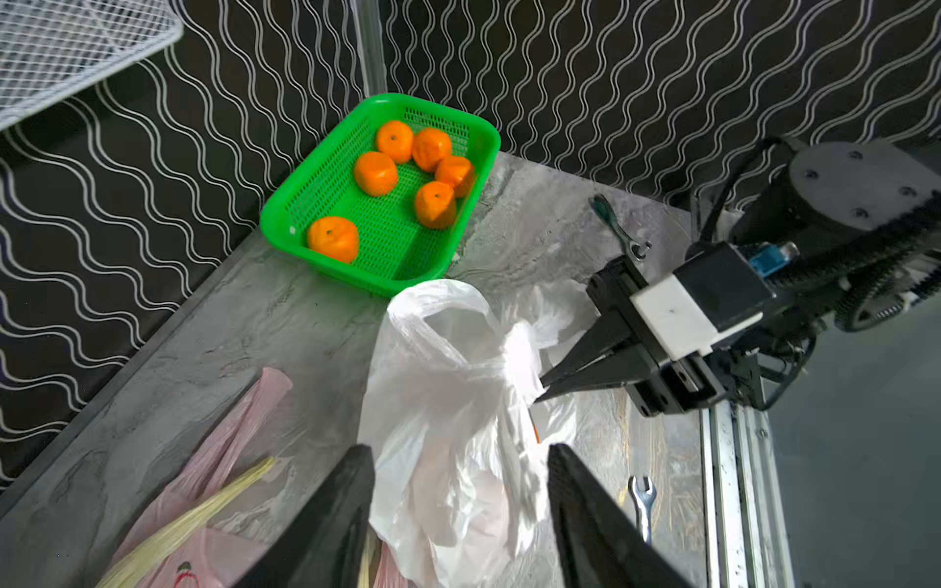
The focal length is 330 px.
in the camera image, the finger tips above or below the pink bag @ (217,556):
above
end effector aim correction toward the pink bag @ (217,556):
left: 24.7 centimetres, then down: 29.5 centimetres
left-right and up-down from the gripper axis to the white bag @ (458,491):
left: 0.3 centimetres, then down: 11.5 centimetres
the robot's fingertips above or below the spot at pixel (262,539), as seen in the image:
above
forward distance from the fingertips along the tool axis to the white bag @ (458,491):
6.4 centimetres
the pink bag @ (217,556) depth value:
33.0 centimetres
